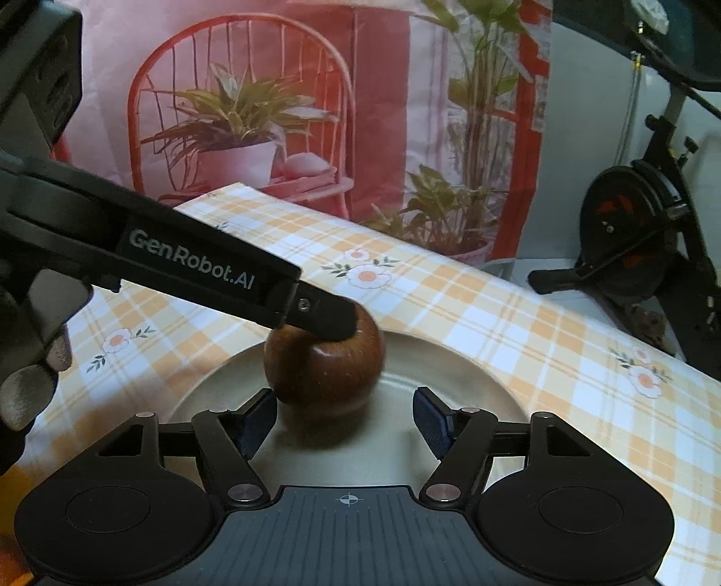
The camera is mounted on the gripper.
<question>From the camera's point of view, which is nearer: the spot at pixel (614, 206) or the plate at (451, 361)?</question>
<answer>the plate at (451, 361)</answer>
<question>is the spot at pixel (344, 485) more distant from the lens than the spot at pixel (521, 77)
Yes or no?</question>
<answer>no</answer>
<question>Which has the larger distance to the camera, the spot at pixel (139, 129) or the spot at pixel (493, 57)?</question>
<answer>the spot at pixel (493, 57)</answer>
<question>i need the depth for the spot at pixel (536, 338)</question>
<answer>235 mm</answer>
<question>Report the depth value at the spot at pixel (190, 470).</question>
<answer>137 mm</answer>
